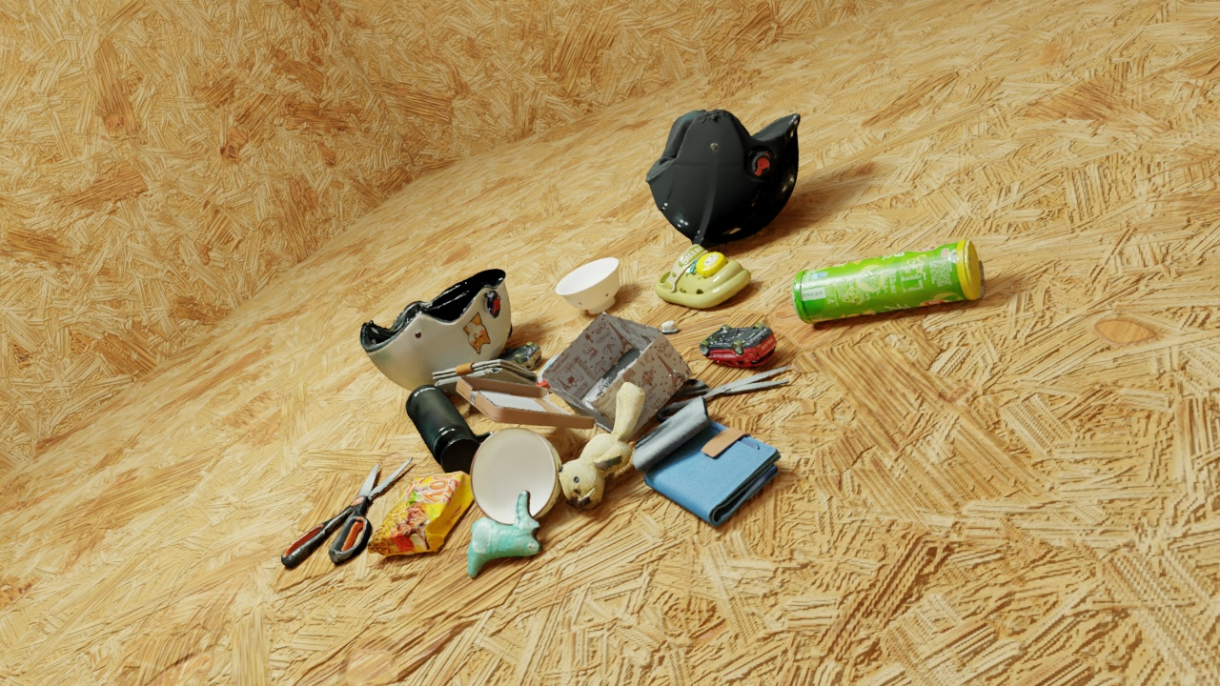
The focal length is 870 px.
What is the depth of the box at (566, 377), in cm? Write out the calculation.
Edge pixels: (489, 417), (666, 336)
Actual size parallel to the image plane: about 24.9 cm
Size in the image = sqrt((666 - 489)^2 + (417 - 336)^2) = 195 px
Depth = focal length * actual size / size in the image = 870 * 24.9 / 195 = 111.1 cm
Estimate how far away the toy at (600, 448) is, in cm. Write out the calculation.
Edge pixels: (645, 393), (567, 499)
Actual size parallel to the image plane: about 15.1 cm
Size in the image = sqrt((645 - 567)^2 + (499 - 393)^2) = 132 px
Depth = focal length * actual size / size in the image = 870 * 15.1 / 132 = 99.5 cm
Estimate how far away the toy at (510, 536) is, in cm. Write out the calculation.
Edge pixels: (466, 552), (539, 525)
Actual size parallel to the image plane: about 8.6 cm
Size in the image = sqrt((539 - 466)^2 + (552 - 525)^2) = 78 px
Depth = focal length * actual size / size in the image = 870 * 8.6 / 78 = 95.9 cm
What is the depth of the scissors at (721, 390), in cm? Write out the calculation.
Edge pixels: (657, 416), (787, 380)
Actual size parallel to the image plane: about 16.7 cm
Size in the image = sqrt((787 - 657)^2 + (416 - 380)^2) = 135 px
Depth = focal length * actual size / size in the image = 870 * 16.7 / 135 = 107.6 cm
